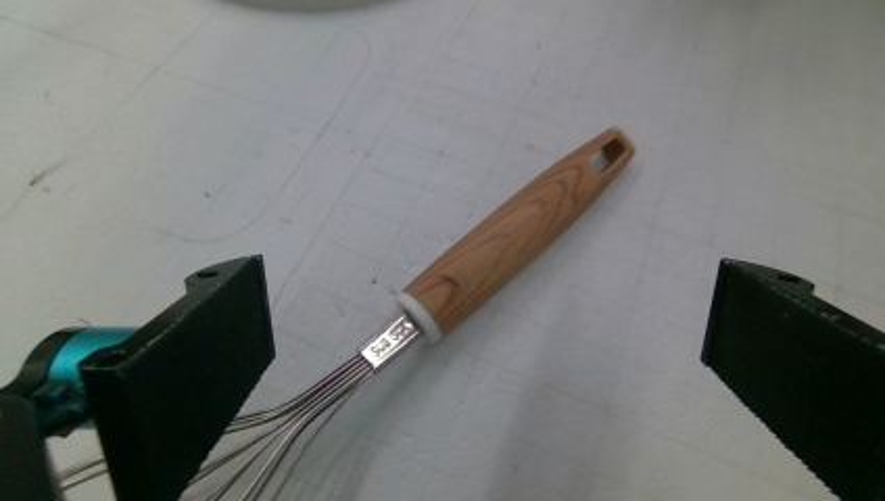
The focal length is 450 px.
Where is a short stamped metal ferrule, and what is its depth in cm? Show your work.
Pixel: (391, 341)
Opposite edges: (368, 360), (412, 321)
Size in the image = √((412 − 368)² + (360 − 321)²) = 59 px
Physical size ≈ 2.0 cm
Depth = focal length × physical size ÷ size in the image = 450 × 2.0 ÷ 59 = 15.3 cm
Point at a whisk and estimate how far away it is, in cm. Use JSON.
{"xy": [439, 314], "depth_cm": 14.7}
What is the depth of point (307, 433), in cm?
14.8
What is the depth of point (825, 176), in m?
0.199
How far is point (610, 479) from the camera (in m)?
0.142
